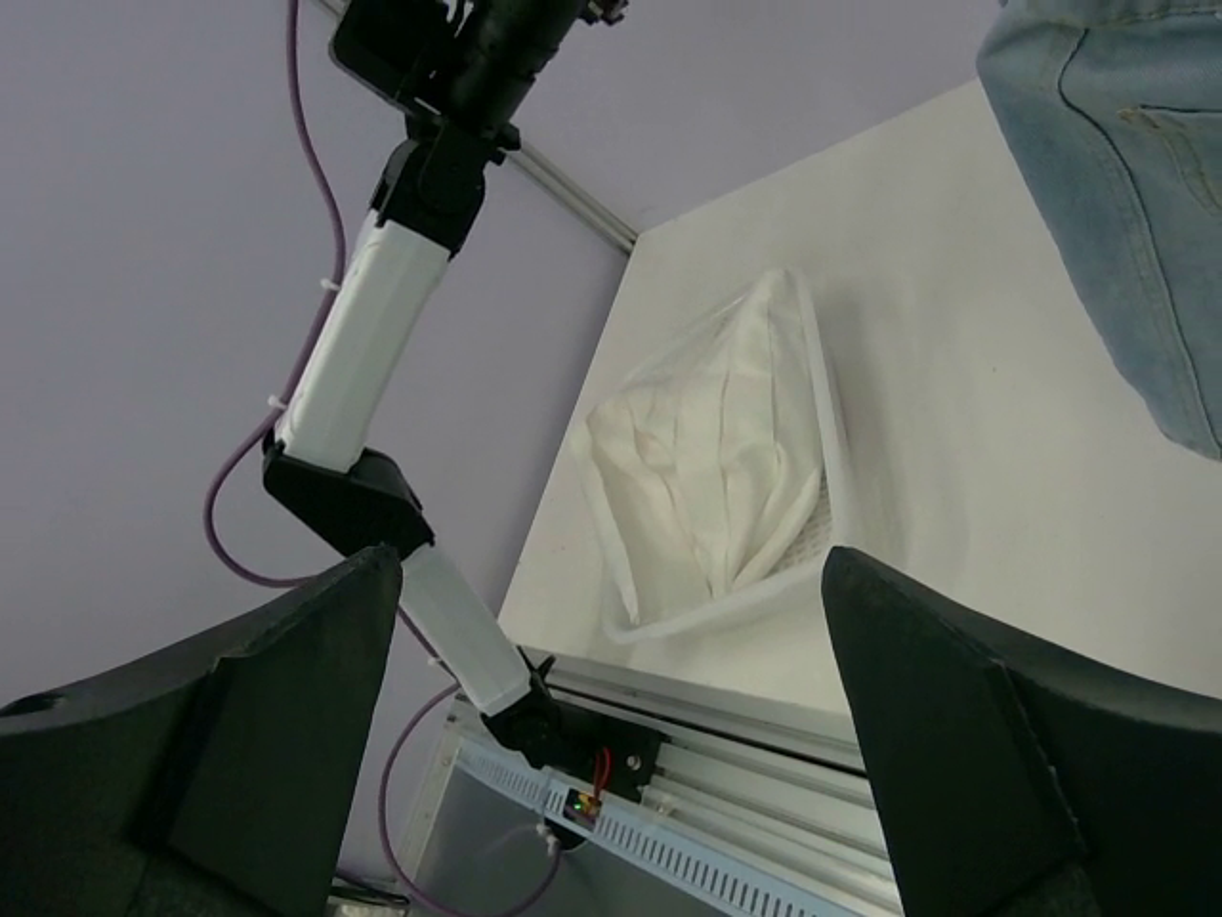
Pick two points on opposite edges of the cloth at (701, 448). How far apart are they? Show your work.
True span ≈ 23.9 cm
Endpoints: (583, 484), (816, 415)
Apparent span = √((816 − 583)² + (484 − 415)²) = 243 px
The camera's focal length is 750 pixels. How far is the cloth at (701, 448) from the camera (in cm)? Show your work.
Depth = focal length × true span / apparent span = 750 × 23.9 / 243 = 73.8 cm
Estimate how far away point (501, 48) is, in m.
0.47
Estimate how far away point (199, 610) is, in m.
0.84
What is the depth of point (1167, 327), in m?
0.42
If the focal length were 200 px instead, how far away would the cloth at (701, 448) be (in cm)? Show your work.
Depth = focal length × true span / apparent span = 200 × 23.9 / 243 = 19.7 cm
